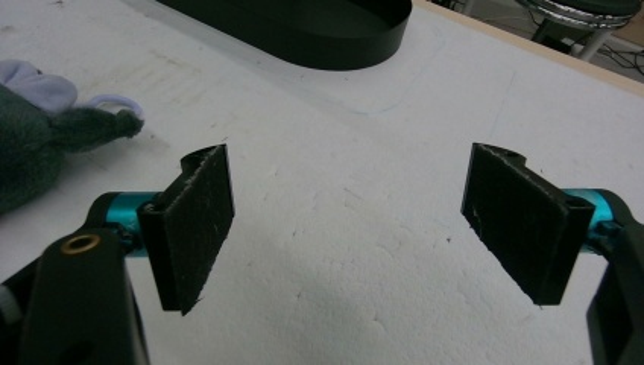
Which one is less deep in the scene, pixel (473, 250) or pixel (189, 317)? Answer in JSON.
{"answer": "pixel (189, 317)"}
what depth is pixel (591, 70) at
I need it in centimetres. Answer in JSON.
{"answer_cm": 33.2}
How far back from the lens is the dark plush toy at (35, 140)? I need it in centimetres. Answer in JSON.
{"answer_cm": 14.8}
